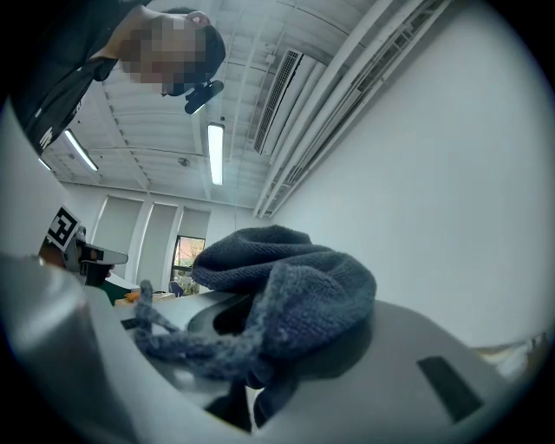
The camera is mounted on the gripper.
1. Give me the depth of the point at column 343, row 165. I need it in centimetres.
Maybe 120.3 cm.
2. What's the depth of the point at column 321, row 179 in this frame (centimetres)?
Roughly 155.3 cm.
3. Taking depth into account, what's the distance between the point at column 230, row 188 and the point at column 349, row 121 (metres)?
Best guess: 2.528 m.
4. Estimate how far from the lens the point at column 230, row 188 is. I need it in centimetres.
I'd say 278.0 cm.
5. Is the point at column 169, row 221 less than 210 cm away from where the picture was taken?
No.
